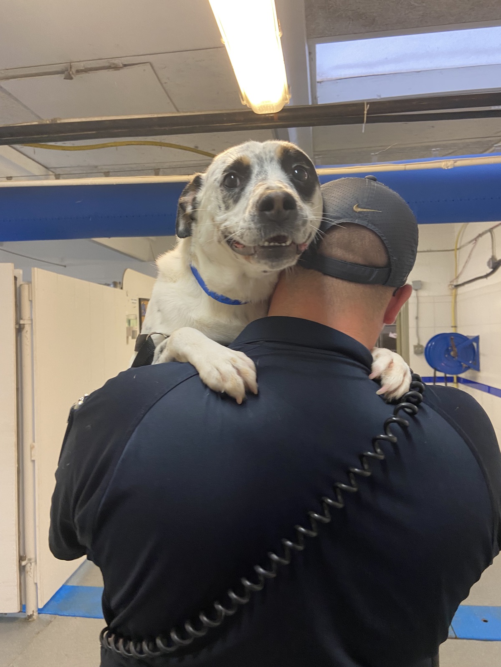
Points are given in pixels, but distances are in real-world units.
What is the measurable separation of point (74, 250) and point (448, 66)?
4.40 m

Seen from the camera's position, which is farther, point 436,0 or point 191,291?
point 436,0

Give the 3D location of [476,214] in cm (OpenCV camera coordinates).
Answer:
(114, -60, 204)

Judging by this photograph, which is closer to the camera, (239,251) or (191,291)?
(239,251)

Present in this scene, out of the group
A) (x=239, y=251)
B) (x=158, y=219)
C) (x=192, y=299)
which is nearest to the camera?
(x=239, y=251)

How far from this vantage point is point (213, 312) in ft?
3.99

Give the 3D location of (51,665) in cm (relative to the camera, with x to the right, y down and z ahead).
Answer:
(-100, 167, 203)

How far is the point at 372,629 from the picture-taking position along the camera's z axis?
631 mm

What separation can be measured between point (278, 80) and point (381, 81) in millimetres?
1407

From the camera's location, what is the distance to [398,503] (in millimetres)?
629

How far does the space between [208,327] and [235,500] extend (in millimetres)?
685

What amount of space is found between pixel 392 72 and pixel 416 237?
208 cm

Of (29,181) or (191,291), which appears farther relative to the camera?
(29,181)

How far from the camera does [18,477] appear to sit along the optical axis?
236 cm

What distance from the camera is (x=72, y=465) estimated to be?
2.22ft

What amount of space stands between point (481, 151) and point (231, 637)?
3747 mm

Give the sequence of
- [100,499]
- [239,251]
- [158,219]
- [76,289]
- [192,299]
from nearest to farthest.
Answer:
1. [100,499]
2. [239,251]
3. [192,299]
4. [158,219]
5. [76,289]

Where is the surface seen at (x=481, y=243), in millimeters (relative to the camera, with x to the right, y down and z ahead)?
(2330, -907, 4066)

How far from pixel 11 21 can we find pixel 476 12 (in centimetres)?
215

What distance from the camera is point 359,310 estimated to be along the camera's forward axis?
815 millimetres

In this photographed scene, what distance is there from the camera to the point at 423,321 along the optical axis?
15.1 ft

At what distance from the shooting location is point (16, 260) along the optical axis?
4785mm

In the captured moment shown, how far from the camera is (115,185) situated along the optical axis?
2.12 meters
